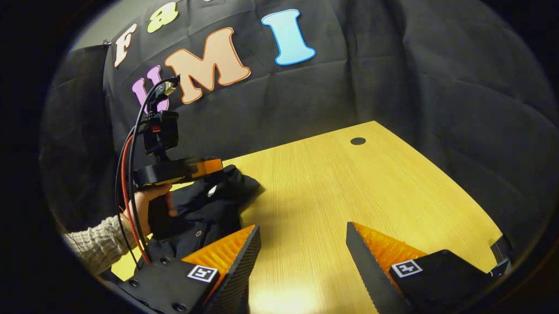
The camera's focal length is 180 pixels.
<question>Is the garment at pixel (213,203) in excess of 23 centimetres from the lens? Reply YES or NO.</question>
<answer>YES</answer>
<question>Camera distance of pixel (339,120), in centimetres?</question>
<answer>69.2 centimetres</answer>
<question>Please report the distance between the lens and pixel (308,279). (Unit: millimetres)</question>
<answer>216 millimetres</answer>
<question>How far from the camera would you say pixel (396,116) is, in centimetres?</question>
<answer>65.2 centimetres</answer>
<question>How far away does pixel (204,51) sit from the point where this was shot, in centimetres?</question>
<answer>60.1 centimetres</answer>
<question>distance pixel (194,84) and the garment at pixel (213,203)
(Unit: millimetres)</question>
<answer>598 millimetres</answer>
